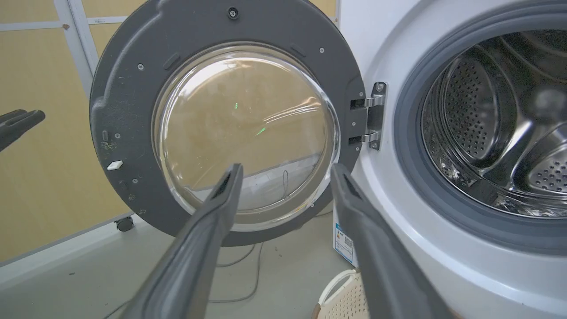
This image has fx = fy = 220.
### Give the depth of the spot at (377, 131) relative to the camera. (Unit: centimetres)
45.9 centimetres

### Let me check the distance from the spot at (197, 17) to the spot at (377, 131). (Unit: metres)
0.384 metres

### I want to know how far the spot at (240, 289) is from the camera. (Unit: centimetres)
64.5 centimetres

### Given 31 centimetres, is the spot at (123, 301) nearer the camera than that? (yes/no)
No

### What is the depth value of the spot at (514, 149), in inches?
21.9 inches

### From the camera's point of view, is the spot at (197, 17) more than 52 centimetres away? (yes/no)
No

